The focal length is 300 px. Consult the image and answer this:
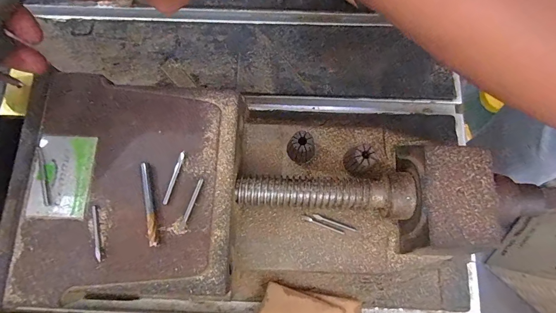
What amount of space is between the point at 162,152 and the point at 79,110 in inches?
2.50

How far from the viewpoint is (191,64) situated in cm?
31.3

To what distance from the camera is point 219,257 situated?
176 millimetres

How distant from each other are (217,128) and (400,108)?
215mm

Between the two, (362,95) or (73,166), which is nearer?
(73,166)

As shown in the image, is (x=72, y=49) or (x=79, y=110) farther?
(x=72, y=49)

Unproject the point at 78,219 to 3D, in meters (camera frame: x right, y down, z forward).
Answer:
(-0.119, 0.038, 0.179)

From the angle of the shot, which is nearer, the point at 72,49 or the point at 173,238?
the point at 173,238

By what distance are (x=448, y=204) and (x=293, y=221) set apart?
3.92 inches

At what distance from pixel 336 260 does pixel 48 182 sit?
0.627 feet

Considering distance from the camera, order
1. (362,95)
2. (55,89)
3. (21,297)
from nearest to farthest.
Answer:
(21,297), (55,89), (362,95)

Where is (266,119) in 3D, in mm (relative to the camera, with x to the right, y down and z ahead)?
(-12, -37, 301)

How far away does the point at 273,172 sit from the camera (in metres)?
0.224

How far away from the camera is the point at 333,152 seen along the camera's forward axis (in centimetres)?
22.7

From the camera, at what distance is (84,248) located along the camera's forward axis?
0.574 ft

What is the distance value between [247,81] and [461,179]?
21.2cm

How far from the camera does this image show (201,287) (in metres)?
0.172

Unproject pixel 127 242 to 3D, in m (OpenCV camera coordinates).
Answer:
(-0.089, 0.051, 0.176)

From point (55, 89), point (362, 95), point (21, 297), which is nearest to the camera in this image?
point (21, 297)

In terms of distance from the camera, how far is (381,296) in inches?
10.48

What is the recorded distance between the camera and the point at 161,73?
0.311 m

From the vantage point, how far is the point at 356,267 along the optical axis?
20.9 cm

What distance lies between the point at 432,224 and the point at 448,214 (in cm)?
1.1
